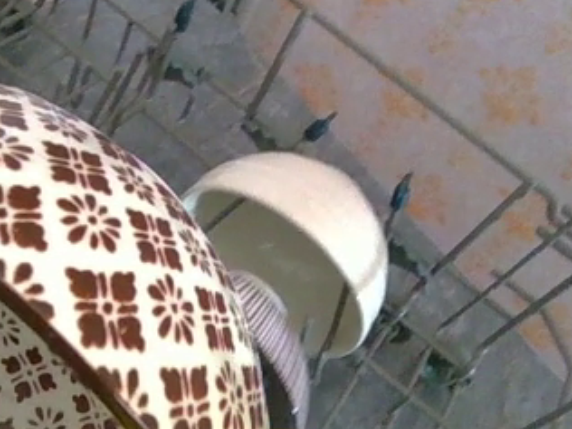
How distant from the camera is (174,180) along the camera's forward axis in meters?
0.484

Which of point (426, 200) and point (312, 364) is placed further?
point (426, 200)

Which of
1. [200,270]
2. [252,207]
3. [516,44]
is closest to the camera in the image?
[200,270]

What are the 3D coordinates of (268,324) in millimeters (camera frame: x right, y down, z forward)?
(-7, 44, 280)

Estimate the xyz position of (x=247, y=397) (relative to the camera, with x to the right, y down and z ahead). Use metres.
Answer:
(-0.005, 0.021, 0.081)

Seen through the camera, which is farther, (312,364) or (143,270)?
(312,364)

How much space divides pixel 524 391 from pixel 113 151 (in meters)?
0.468

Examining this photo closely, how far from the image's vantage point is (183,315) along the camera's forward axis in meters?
0.073

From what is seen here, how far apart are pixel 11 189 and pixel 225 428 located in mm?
32

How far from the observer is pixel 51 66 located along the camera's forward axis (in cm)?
50.0

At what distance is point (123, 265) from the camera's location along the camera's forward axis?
0.069 metres

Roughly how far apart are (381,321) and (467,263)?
0.182 meters

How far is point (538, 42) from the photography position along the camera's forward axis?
0.507m

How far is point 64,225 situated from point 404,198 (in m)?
0.341

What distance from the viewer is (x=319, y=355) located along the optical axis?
1.224 ft

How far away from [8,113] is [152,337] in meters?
0.031

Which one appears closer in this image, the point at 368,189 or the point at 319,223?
the point at 319,223

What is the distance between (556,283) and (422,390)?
0.172 m

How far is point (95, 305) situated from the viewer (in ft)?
0.206

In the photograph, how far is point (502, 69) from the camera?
1.750 feet

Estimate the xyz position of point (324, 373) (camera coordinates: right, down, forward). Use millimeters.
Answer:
(23, 95, 425)

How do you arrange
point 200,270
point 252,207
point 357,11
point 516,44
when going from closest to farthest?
point 200,270 → point 252,207 → point 516,44 → point 357,11

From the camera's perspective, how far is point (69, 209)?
6.8cm
